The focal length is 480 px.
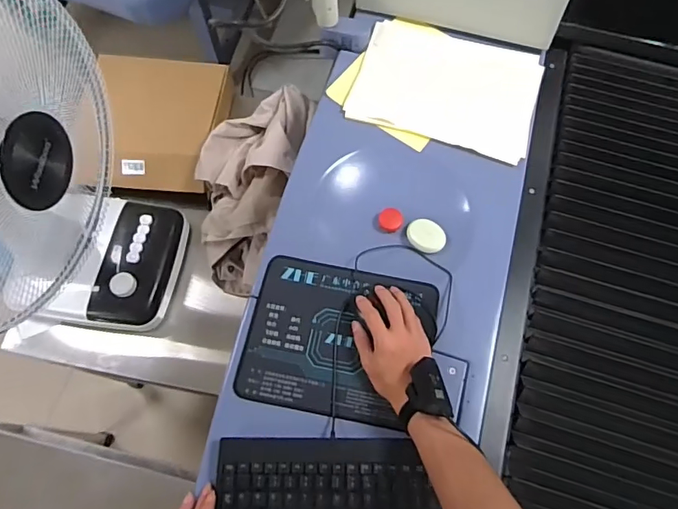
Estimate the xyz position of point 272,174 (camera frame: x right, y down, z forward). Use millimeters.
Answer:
(-132, -159, 959)

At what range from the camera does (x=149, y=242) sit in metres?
0.970

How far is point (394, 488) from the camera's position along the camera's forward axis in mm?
592

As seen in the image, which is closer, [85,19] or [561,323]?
[561,323]

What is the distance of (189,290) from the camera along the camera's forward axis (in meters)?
1.011

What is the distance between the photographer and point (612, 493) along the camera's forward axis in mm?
638

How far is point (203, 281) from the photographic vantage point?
40.21 inches

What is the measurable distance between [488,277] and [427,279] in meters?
0.091

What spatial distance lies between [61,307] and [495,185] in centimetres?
78.7

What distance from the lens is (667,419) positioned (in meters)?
0.681

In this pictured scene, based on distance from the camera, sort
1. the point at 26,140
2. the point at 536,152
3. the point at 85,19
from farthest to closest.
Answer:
the point at 85,19 → the point at 536,152 → the point at 26,140

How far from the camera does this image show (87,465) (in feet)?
2.794

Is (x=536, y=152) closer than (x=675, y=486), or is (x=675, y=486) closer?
(x=675, y=486)

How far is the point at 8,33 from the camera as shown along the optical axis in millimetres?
651

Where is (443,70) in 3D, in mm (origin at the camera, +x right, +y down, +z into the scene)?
(195, -342, 883)

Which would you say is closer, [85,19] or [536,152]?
[536,152]

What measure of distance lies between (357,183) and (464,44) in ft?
1.238

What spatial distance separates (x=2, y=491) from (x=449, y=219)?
88.4cm

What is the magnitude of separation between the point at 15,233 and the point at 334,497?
688 millimetres

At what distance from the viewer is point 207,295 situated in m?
1.023

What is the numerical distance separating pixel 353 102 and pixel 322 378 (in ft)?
1.517

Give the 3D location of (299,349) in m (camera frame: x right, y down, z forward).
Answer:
(-0.054, 0.132, 0.677)

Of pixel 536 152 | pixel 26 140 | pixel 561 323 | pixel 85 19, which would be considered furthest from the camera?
pixel 85 19
